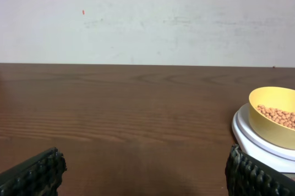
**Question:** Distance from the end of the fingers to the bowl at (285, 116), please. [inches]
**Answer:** 12.6

